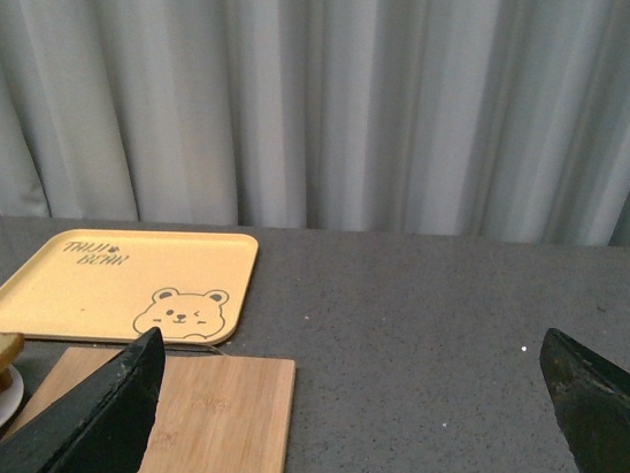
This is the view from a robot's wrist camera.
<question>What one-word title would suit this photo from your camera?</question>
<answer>Tabletop</answer>
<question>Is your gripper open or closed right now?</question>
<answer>Wide open</answer>
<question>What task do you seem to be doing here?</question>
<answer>It's not clear, as the gripper is over a mostly bare part of the table and isn't visibly holding anything.</answer>
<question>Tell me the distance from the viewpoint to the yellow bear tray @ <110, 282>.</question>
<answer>59.6 cm</answer>
